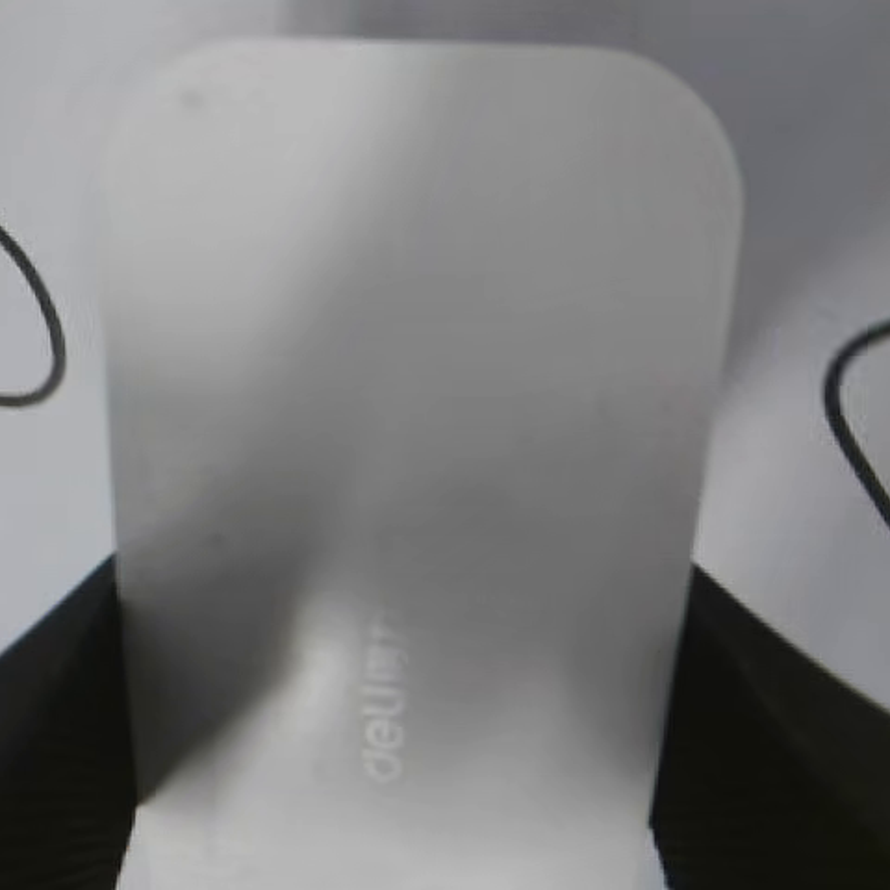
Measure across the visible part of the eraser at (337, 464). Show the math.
Real size: about 6.0 cm
Opposite edges: (114, 464), (703, 464)
Size in the image = 703 - 114 = 589 px
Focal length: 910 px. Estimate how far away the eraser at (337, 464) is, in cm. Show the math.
Depth = focal length * real size / size in the image = 910 * 6.0 / 589 = 9.3 cm
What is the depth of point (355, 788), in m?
0.102
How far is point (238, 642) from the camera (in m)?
0.098
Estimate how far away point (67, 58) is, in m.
0.150
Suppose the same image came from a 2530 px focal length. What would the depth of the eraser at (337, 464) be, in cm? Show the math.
Depth = focal length * real size / size in the image = 2530 * 6.0 / 589 = 25.8 cm
